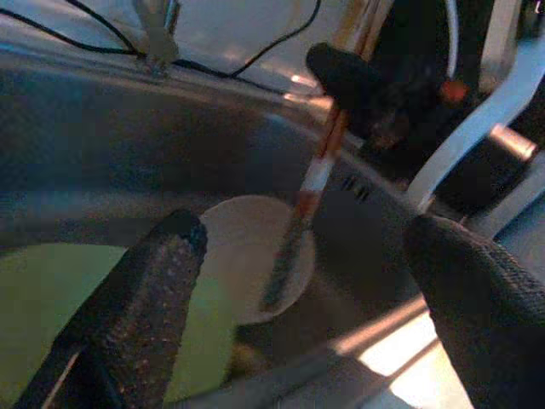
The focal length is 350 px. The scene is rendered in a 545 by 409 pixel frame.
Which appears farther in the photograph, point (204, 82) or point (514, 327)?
point (204, 82)

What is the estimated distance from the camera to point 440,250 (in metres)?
0.083

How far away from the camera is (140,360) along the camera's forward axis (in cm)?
6.2

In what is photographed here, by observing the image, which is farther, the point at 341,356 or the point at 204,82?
the point at 204,82

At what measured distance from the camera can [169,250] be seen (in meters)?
0.077

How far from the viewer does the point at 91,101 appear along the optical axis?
37.9cm

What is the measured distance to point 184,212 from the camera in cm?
9.8

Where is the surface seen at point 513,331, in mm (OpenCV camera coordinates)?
(43, 23, 62)

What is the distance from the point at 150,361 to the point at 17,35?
0.407 metres

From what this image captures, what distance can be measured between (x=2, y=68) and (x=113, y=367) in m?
0.371

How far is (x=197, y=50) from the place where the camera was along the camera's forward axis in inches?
20.00

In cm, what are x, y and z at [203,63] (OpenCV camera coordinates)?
(-10.2, -20.6, 49.1)

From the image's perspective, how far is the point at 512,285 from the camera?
2.55 inches

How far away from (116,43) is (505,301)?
0.466m

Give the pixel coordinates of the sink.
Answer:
(102,128)

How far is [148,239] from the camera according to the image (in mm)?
79

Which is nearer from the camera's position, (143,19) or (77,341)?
(77,341)
